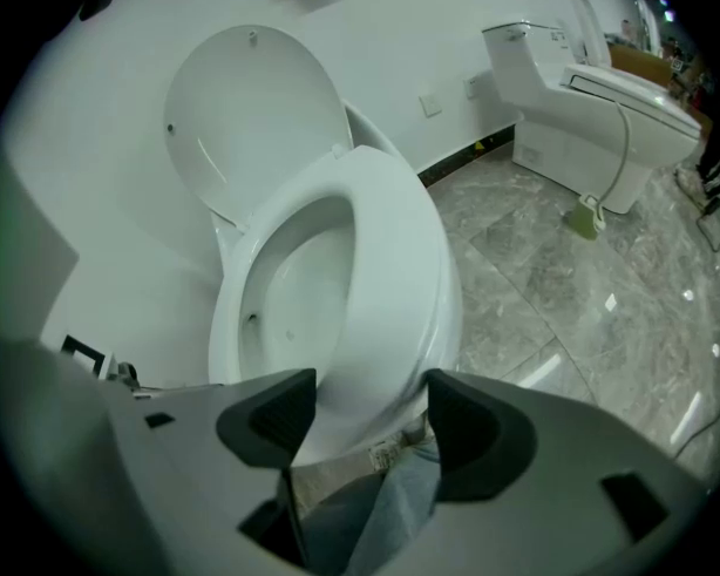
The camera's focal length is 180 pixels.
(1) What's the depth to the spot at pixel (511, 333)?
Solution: 373 millimeters or so.
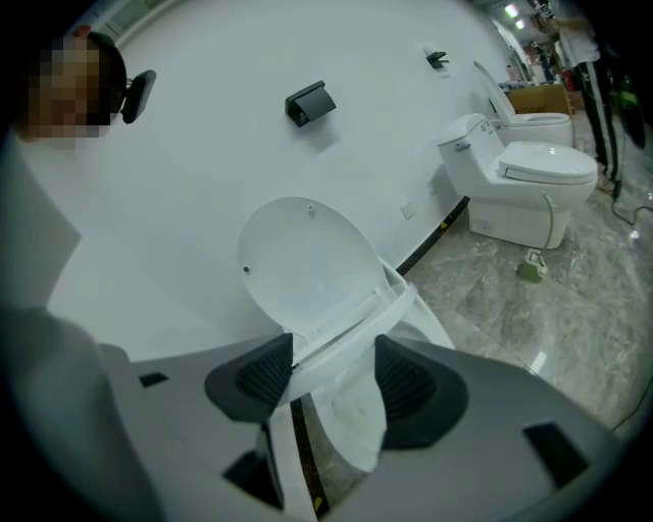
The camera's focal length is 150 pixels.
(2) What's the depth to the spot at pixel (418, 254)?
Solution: 939 millimeters or so.
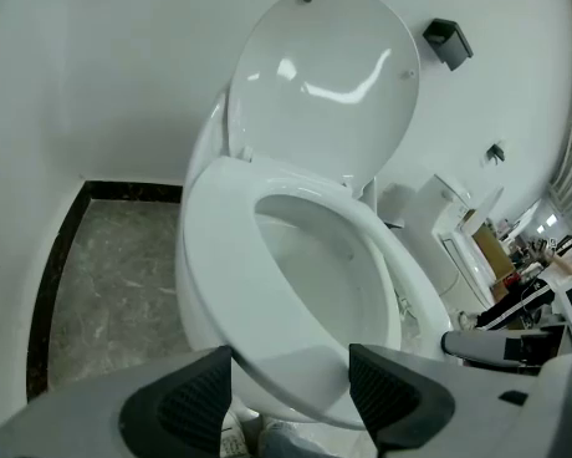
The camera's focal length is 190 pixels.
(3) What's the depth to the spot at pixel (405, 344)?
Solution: 771 millimeters or so.
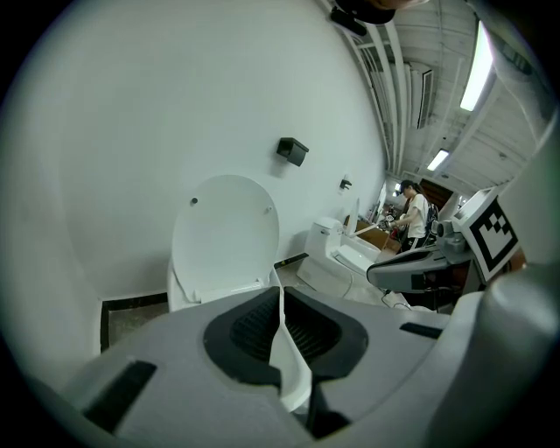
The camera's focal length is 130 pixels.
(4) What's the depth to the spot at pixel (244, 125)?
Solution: 554 millimeters or so.
